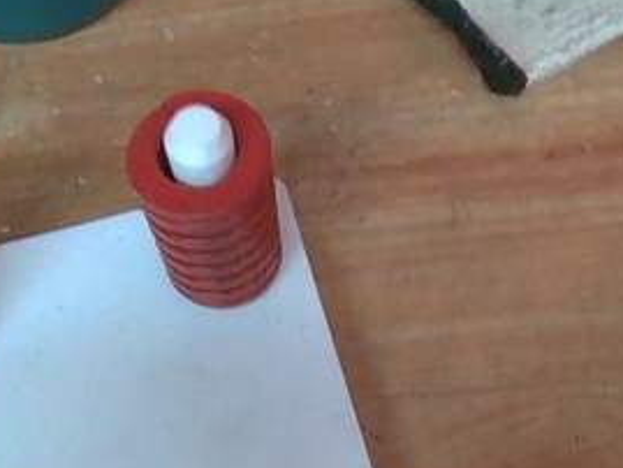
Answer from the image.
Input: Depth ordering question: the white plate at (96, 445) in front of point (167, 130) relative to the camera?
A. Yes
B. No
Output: B.
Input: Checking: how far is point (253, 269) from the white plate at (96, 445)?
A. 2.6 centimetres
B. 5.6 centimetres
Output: B.
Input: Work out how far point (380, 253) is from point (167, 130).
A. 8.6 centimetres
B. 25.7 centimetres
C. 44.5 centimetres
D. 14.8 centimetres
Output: A.
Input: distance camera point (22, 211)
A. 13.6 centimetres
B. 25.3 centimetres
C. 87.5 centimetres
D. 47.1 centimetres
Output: B.
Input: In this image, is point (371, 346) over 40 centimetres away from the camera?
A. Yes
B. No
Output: B.
